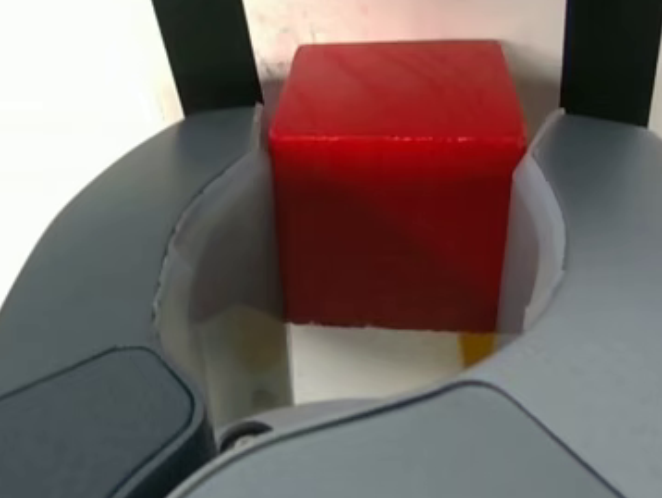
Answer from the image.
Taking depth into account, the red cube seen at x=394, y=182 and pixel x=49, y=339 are 57mm apart.
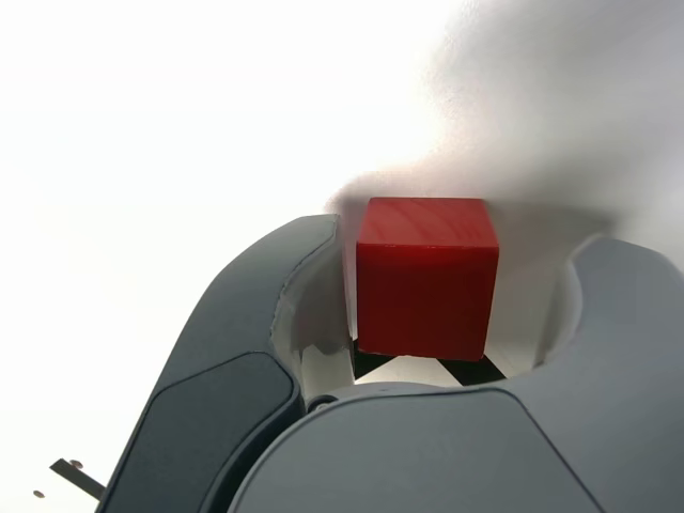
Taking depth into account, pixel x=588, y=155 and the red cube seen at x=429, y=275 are 69mm apart.
